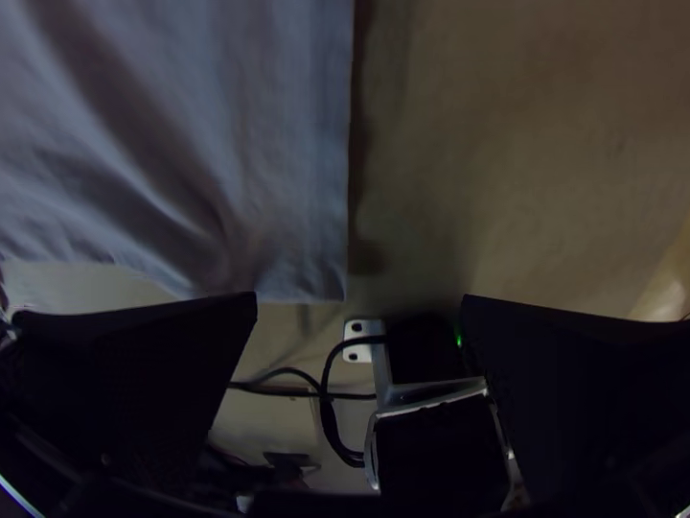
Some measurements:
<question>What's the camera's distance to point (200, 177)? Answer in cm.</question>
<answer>About 15.5 cm</answer>
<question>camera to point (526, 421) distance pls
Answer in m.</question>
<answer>About 0.068 m</answer>
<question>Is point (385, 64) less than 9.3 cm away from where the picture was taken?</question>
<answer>No</answer>
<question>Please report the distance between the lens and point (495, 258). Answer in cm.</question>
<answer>About 19.9 cm</answer>
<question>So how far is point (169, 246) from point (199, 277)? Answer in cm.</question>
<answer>About 2.7 cm</answer>
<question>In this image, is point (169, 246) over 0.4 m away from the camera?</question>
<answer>No</answer>
